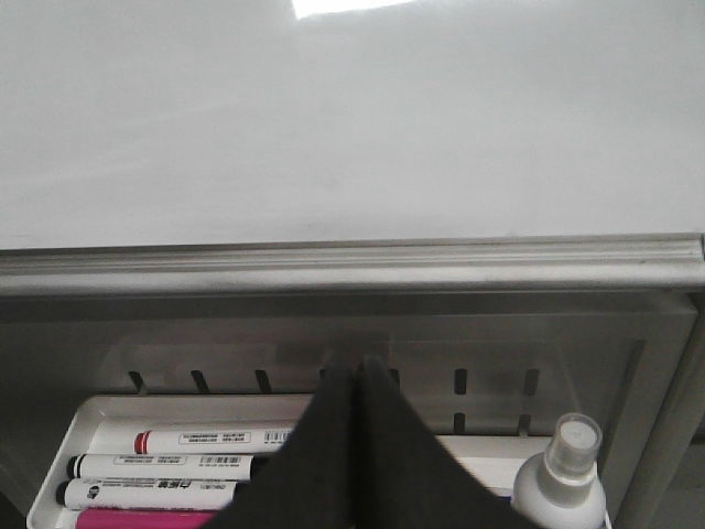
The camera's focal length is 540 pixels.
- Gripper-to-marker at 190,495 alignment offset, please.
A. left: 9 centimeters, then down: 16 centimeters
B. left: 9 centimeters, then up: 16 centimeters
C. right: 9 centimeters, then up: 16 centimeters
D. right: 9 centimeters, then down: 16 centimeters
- A
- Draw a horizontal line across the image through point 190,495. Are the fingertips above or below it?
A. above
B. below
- A
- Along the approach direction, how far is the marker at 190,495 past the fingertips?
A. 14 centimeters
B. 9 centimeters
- A
